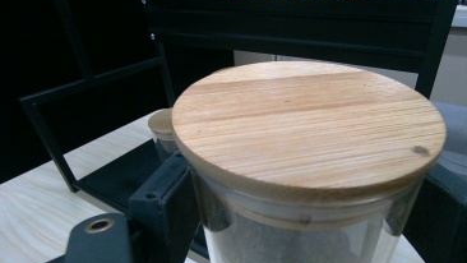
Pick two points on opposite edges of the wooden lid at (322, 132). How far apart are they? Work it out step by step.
Physical size ≈ 5.1 cm
Edge pixels: (175, 132), (444, 132)
Size in pixels = 444 - 175 = 269 px
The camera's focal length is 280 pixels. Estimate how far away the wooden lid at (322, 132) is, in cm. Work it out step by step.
Depth = focal length × physical size / size in pixels = 280 × 5.1 / 269 = 5.3 cm
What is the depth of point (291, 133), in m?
0.052
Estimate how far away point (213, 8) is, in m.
0.355
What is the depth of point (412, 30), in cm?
26.1
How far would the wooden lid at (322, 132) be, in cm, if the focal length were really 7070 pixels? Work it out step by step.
Depth = focal length × physical size / size in pixels = 7070 × 5.1 / 269 = 134.0 cm
